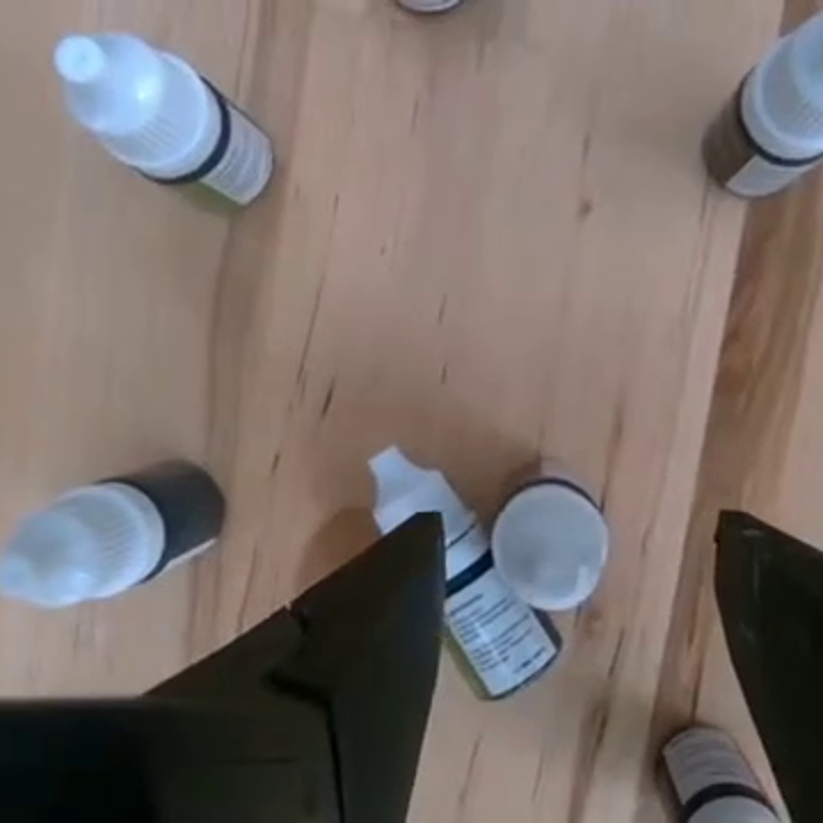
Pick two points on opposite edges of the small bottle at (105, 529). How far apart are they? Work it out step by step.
Physical span ≈ 1.7 cm
Opposite edges: (91, 486), (125, 588)
Span in pixels = √((125 − 91)² + (588 − 486)²) = 108 px
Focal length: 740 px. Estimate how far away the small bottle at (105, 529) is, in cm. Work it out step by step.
Depth = focal length × physical span / span in pixels = 740 × 1.7 / 108 = 11.6 cm
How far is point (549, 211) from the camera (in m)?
0.14
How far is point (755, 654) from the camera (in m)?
0.09
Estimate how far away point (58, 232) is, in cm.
14.4
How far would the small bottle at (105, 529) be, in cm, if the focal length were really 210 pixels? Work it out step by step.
Depth = focal length × physical span / span in pixels = 210 × 1.7 / 108 = 3.3 cm
